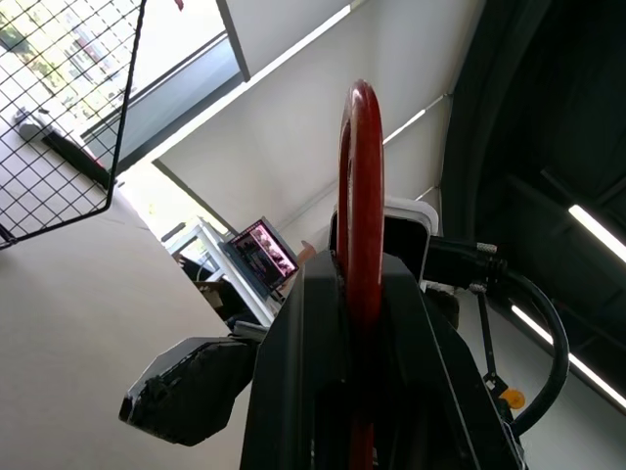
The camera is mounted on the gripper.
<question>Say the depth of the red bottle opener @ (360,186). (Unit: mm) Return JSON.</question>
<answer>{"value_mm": 67}</answer>
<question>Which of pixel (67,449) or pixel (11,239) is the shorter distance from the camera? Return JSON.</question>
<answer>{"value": "pixel (67,449)"}</answer>
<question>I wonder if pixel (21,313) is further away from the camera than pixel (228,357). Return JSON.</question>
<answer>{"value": true}</answer>
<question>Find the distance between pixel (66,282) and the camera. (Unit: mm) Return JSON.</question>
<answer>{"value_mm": 305}</answer>
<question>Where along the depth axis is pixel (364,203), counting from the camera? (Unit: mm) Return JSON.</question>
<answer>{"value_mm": 67}</answer>
